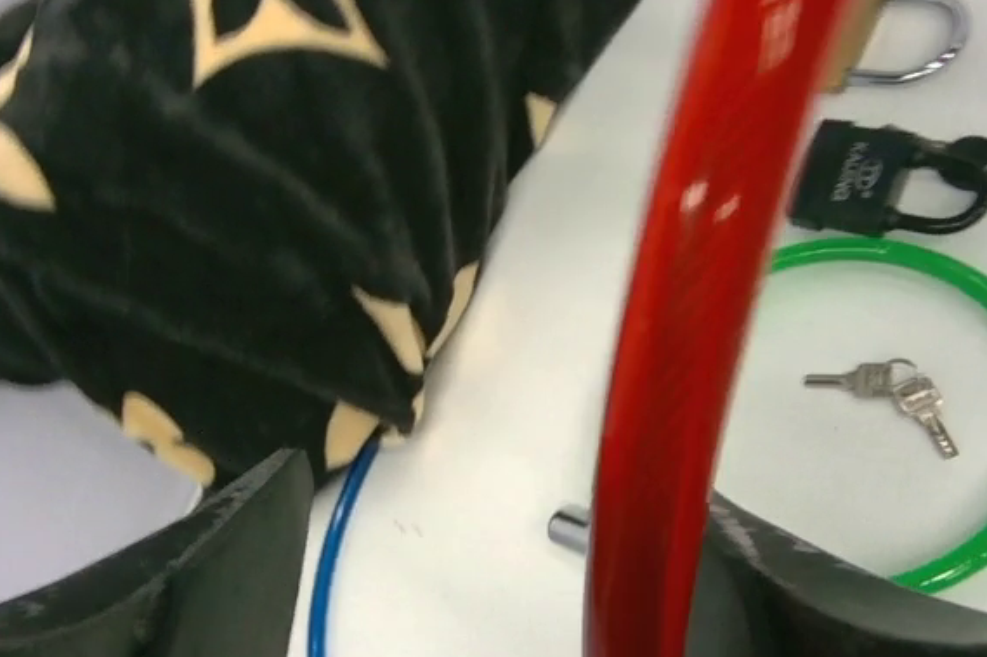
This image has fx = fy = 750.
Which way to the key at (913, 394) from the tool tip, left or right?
Right
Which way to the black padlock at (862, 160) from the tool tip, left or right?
Right
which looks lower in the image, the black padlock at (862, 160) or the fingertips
The fingertips
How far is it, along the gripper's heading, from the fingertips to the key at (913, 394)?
13.5 centimetres
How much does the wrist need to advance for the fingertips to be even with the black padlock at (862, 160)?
23.8 centimetres
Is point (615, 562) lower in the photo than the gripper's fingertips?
Yes
